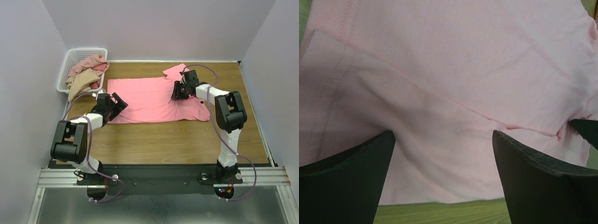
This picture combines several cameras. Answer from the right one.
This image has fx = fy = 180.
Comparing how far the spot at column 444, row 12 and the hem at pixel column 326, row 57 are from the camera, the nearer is the hem at pixel column 326, row 57.
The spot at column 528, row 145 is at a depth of 293 millimetres.
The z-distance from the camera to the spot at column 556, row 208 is 65 millimetres.
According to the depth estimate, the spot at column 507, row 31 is 208 millimetres from the camera.
